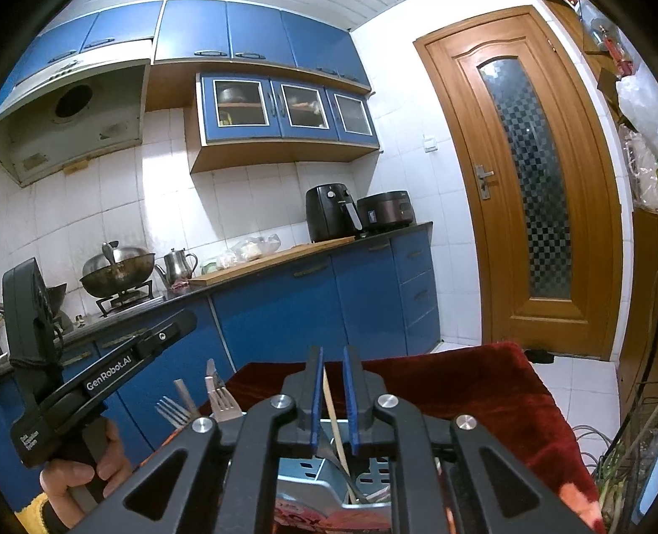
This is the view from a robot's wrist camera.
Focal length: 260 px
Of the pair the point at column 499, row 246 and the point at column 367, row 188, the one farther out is the point at column 367, row 188.
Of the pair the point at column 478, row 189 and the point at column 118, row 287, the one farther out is the point at column 478, row 189.
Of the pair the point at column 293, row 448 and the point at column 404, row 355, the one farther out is the point at column 404, row 355.
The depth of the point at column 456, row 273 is one hundred thirty-seven centimetres.
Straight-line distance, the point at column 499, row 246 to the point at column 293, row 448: one hundred forty-one centimetres.
